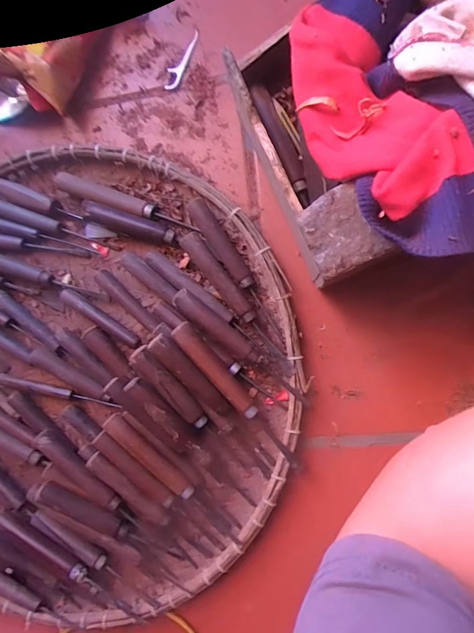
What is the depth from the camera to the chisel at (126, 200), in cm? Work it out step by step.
Opposite edges: (54, 179), (197, 228)
Real span parallel to the image plane ≈ 16.9 cm
Span in the image = √((197 - 54)² + (228 - 179)²) = 151 px
Focal length ≈ 400 px
Distance from the camera = focal length · real span / span in the image = 400 · 16.9 / 151 = 44.8 cm
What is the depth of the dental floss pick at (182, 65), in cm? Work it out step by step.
Opposite edges: (195, 30), (169, 91)
Real span parallel to the image plane ≈ 7.5 cm
Span in the image = √((195 - 169)² + (91 - 30)²) = 66 px
Distance from the camera = focal length · real span / span in the image = 400 · 7.5 / 66 = 45.5 cm
